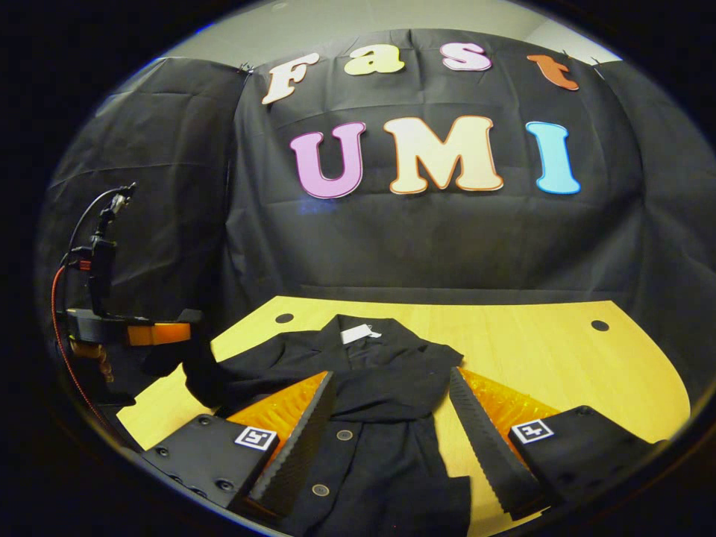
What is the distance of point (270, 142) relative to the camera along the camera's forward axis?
32.70 inches

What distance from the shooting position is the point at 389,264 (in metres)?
0.831

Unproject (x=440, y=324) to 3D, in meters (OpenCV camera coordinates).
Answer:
(0.188, 0.142, 0.526)

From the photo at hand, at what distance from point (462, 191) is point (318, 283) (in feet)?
2.100

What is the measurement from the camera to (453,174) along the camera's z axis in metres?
0.668

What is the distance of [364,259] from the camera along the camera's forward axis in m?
0.858

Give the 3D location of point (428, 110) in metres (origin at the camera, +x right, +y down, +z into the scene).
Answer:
(0.206, -0.600, 0.626)

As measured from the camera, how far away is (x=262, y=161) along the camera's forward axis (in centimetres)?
86.5

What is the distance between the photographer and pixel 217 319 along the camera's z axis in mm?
887

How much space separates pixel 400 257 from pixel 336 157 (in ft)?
1.497

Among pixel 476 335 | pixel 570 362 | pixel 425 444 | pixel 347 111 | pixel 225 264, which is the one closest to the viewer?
pixel 425 444

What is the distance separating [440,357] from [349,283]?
56.0cm

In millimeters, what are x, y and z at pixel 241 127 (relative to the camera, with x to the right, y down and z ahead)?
(-546, -735, 842)

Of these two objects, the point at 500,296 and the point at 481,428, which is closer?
the point at 481,428

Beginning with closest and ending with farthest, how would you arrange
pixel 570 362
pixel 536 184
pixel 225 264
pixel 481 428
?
pixel 481 428 → pixel 570 362 → pixel 536 184 → pixel 225 264

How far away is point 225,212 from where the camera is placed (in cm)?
93.2

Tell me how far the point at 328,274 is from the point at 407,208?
0.399 meters

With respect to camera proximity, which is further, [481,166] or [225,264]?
[225,264]

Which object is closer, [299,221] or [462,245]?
[462,245]

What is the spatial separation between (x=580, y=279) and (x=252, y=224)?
4.261ft

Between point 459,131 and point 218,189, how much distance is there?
0.934 m

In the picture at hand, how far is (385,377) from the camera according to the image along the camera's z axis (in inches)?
14.12

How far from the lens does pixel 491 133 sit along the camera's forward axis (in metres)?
0.582
